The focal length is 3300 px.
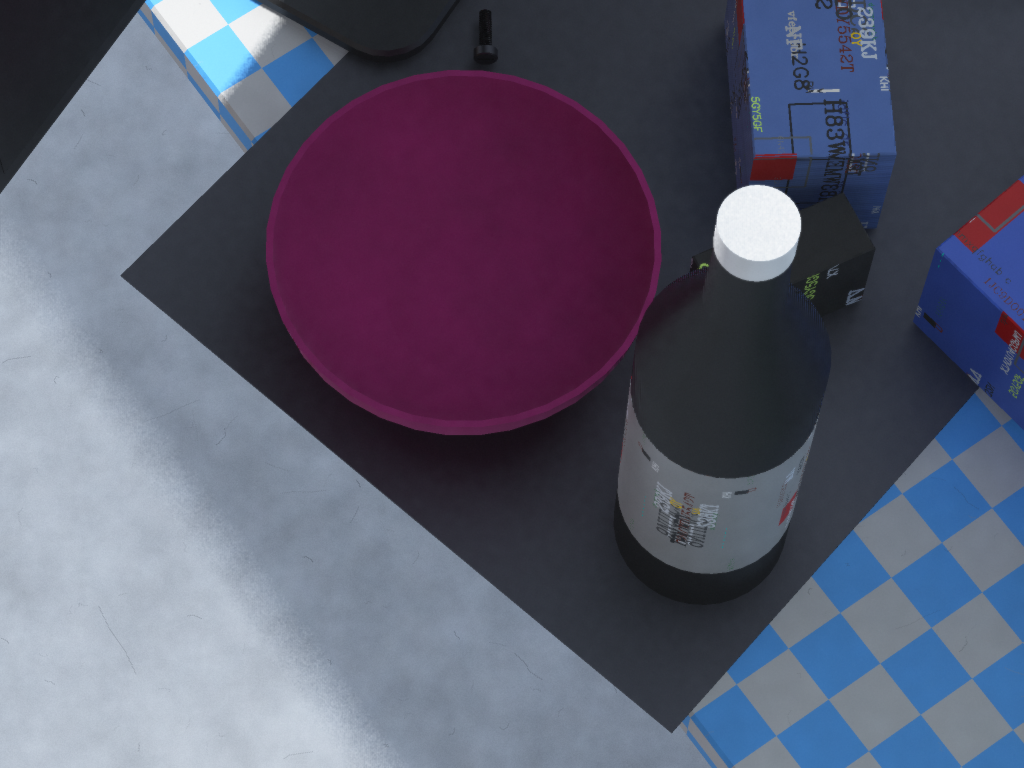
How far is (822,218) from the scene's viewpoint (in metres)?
1.447

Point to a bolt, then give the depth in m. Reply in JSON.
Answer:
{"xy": [485, 40], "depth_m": 1.532}

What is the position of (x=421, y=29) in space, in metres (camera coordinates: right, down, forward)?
(-0.042, -0.164, 1.531)

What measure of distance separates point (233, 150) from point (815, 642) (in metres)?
0.978

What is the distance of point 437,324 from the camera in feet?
4.853

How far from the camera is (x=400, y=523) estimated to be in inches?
86.67

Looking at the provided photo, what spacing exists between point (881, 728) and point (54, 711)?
2.837 ft

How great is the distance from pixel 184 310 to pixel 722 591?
275 millimetres

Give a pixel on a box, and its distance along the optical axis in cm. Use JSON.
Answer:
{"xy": [811, 100], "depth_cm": 144.7}

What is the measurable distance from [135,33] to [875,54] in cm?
99.1

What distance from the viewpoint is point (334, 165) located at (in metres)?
1.471

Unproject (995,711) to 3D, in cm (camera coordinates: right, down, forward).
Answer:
(20.8, 14.1, 141.8)

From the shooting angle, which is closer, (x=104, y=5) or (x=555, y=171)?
(x=104, y=5)

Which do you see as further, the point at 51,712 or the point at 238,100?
the point at 51,712

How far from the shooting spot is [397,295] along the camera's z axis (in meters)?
1.484

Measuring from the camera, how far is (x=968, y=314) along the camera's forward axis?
4.705ft

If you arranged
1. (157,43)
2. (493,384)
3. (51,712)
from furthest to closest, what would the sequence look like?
(157,43) > (51,712) > (493,384)

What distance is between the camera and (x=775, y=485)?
131.9cm

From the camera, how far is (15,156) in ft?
4.500
